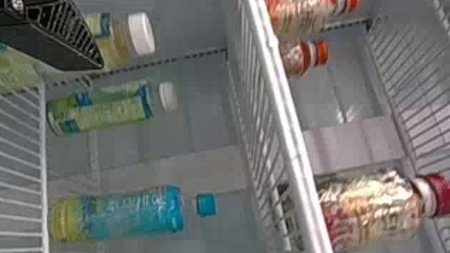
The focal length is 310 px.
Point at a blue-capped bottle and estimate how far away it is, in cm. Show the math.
Position in the image: (145, 213)
Edge pixels: (50, 225), (215, 203)
Span in pixels = √((215 - 50)² + (225 - 203)²) = 166 px
True span ≈ 20.2 cm
Distance = focal length × true span / span in pixels = 310 × 20.2 / 166 = 37.7 cm
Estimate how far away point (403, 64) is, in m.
0.524
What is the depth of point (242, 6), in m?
0.308
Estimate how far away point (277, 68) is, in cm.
22.4
